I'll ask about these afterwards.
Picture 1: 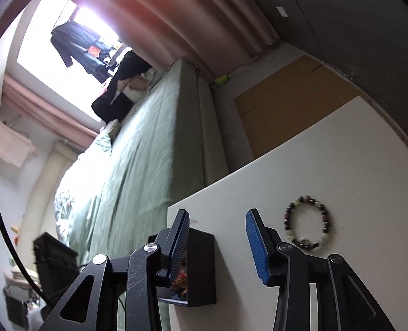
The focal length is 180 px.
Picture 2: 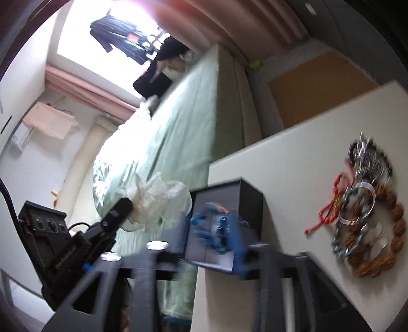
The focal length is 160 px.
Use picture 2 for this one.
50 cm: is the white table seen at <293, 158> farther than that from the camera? no
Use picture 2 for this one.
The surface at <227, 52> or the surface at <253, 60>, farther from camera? Depth comparison of the surface at <227, 52> and the surface at <253, 60>: the farther is the surface at <253, 60>.
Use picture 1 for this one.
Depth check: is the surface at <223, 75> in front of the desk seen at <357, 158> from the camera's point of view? no
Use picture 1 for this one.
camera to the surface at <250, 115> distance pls The distance from the camera to the surface at <250, 115> is 103.2 cm.
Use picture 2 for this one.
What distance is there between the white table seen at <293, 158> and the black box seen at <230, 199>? From the white table seen at <293, 158> to the black box seen at <230, 199> it is 11.2 cm.
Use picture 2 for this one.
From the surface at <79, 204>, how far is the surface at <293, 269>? The estimated distance from the surface at <293, 269> to the surface at <79, 204> is 225.7 cm.
